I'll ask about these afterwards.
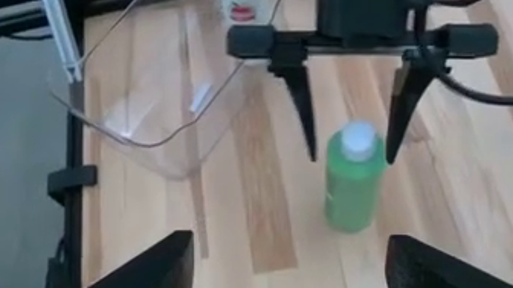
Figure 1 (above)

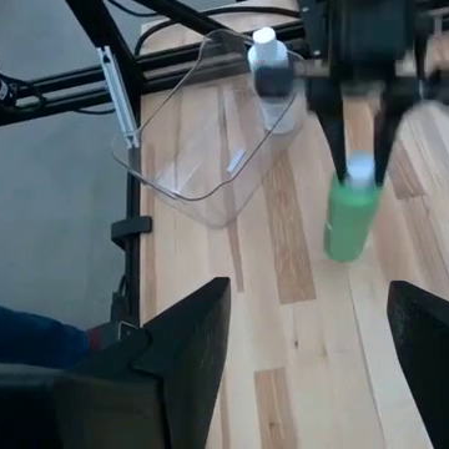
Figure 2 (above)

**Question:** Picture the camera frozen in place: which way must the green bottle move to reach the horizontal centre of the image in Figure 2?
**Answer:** left

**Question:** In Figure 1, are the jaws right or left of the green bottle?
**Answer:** left

